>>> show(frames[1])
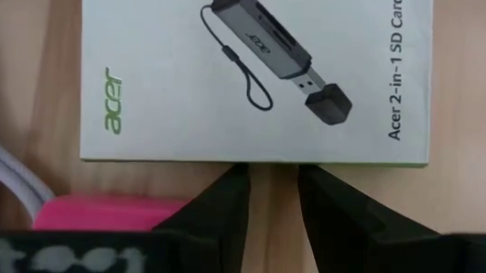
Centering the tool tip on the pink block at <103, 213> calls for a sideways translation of 2 inches to the left.
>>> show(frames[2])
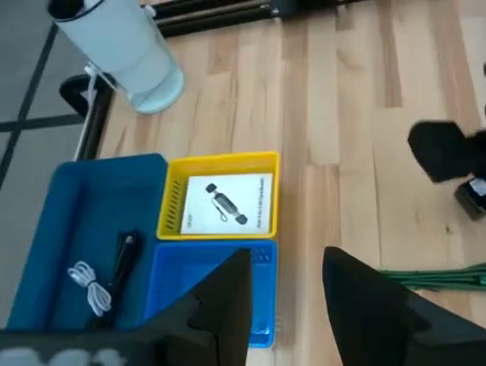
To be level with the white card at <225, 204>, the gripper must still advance 13 inches.
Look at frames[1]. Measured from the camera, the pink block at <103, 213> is 3 inches away.
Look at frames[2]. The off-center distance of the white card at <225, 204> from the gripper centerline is 2 inches to the left.
